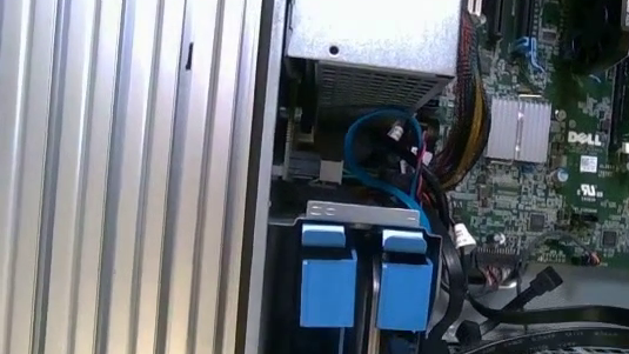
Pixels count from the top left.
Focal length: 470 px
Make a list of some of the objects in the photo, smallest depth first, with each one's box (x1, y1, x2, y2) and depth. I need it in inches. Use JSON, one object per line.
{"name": "black flat cable", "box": [427, 211, 467, 341], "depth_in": 8.6}
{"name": "blue cable", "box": [344, 108, 430, 231], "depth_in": 9.5}
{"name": "multicolored wire bundle", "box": [430, 13, 491, 191], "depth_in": 9.8}
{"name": "black flat cable", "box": [467, 266, 563, 320], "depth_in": 12.0}
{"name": "blue cable", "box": [513, 36, 544, 73], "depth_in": 12.2}

